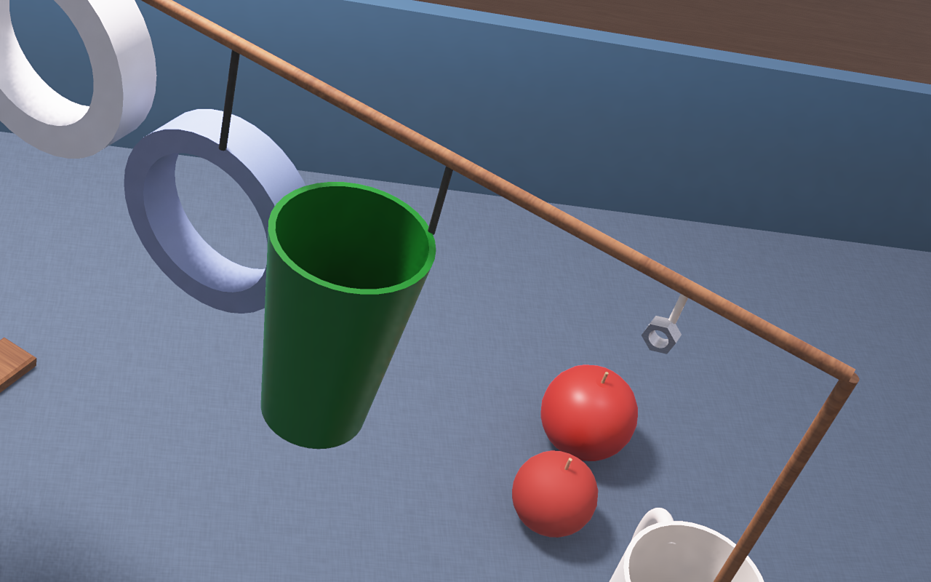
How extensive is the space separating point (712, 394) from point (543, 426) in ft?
0.59

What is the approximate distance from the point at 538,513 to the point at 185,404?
0.26 metres

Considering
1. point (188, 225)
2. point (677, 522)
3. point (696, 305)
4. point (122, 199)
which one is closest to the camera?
point (188, 225)

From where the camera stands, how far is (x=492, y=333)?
3.456ft

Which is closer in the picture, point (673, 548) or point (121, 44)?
point (121, 44)

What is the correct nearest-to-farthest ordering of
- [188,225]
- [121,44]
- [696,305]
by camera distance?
1. [121,44]
2. [188,225]
3. [696,305]

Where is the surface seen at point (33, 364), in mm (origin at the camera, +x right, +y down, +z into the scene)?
(-305, 52, 909)

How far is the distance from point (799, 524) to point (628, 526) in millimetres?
142

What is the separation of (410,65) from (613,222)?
0.803 ft

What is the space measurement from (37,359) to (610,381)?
414 mm

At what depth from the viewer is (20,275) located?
3.205 feet

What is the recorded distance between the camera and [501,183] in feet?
1.71

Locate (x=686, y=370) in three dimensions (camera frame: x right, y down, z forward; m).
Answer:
(0.185, 0.067, 1.076)

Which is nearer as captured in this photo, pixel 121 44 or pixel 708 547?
pixel 121 44

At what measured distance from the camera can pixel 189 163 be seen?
1122 mm

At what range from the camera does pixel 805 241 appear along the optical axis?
125.6 centimetres

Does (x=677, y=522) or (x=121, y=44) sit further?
(x=677, y=522)

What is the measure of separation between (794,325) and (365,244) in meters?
0.67

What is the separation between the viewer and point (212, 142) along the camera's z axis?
595 millimetres

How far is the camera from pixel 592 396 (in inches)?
36.74

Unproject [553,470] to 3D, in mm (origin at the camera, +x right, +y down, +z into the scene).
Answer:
(60, 123, 885)

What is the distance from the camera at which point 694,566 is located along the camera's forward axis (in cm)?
82.1

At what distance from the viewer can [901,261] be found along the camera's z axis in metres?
1.27
